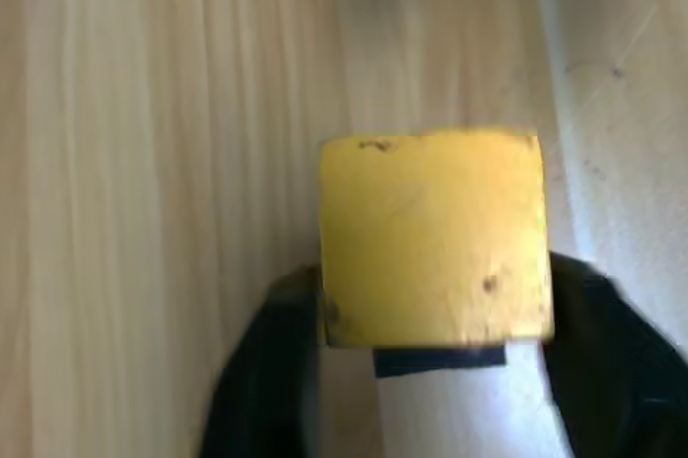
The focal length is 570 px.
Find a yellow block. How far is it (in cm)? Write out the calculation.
Position in the image: (433, 238)
Edges: (322, 245), (545, 233)
Size in the image = √((545 - 322)² + (245 - 233)²) = 223 px
Actual size ≈ 4.1 cm
Distance = focal length × actual size / size in the image = 570 × 4.1 / 223 = 10.5 cm
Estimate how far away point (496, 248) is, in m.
0.104
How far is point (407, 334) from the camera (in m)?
0.108
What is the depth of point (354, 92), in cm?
22.3
